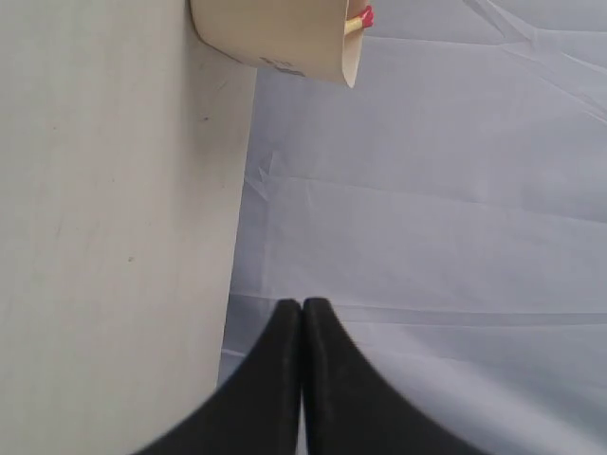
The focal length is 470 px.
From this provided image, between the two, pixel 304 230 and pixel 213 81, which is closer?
pixel 213 81

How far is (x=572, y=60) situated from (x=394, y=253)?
15.69 inches

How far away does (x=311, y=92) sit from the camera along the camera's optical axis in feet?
2.562

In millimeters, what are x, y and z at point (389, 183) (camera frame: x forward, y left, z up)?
(774, -145, 40)

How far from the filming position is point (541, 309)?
755 mm

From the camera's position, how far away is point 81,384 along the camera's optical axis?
353 mm

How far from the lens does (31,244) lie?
0.903 ft

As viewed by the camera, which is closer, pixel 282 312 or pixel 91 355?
pixel 282 312

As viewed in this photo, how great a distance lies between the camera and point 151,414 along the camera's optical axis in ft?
1.639

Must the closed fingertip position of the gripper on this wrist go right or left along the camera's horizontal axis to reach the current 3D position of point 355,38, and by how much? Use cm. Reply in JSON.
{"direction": "right", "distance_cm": 7.0}

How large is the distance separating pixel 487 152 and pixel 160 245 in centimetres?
53.5

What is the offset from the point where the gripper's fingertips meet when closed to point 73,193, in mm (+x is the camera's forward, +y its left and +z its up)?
(185, 147, 41)

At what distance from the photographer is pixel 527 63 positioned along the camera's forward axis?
0.720m

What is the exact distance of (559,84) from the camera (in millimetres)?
716

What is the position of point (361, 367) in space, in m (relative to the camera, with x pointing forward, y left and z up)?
(0.083, -0.011, -0.028)

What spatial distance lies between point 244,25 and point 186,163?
0.146 meters

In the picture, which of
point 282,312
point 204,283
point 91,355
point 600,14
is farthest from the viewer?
point 600,14

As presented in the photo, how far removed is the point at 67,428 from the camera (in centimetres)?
34.6

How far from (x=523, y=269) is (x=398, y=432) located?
2.540 ft

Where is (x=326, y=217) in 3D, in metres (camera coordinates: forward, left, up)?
(0.798, -0.043, -0.017)

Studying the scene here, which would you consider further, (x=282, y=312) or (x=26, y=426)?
(x=26, y=426)

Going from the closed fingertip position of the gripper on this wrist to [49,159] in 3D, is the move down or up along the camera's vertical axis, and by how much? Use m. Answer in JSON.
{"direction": "up", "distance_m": 0.060}

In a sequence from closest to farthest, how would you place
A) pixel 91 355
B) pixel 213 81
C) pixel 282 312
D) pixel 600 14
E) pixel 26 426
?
pixel 282 312 → pixel 26 426 → pixel 91 355 → pixel 213 81 → pixel 600 14

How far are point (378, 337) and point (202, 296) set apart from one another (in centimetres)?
35.0

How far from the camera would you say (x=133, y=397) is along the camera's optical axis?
447 millimetres

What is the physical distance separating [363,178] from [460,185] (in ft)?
0.508

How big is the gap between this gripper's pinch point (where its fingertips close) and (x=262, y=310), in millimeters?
729
